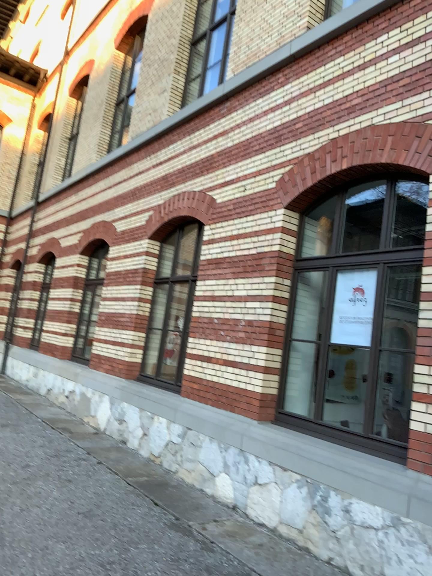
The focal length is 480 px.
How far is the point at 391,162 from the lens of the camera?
13.9 feet

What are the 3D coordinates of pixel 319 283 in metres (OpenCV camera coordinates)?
(1.07, 0.02, 4.89)

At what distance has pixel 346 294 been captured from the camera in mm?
4727

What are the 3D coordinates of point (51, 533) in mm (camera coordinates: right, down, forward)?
(-1266, 1948, 3695)

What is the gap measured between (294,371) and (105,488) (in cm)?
226

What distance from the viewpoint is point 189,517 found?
14.2 ft

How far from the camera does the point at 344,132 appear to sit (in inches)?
186

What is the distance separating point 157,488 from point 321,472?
6.09 ft

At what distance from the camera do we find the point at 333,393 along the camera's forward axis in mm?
4691

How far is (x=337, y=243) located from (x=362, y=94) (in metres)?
1.46

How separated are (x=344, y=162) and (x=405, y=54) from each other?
3.44 feet

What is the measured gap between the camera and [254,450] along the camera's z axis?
15.6ft

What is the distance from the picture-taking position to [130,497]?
15.4 feet

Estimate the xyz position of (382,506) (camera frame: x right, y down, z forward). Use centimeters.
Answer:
(125, 167, 356)

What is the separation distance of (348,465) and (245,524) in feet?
3.76

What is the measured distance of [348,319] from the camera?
4664 millimetres

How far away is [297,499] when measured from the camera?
418 cm
